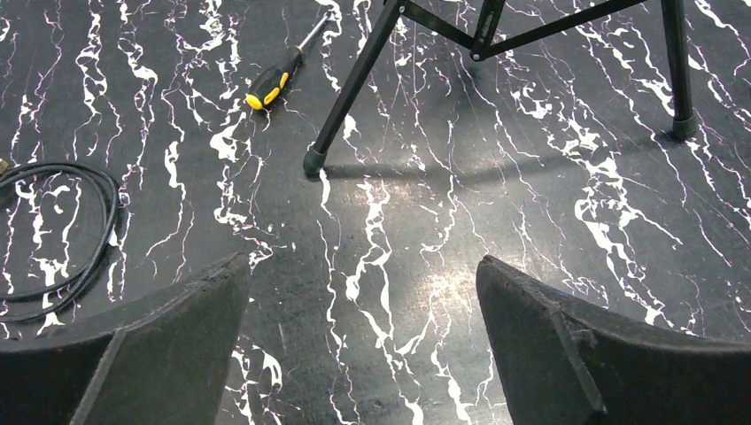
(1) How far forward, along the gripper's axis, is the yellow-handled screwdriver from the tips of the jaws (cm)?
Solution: 26.3 cm
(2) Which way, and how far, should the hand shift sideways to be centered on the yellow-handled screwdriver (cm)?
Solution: left 9.6 cm
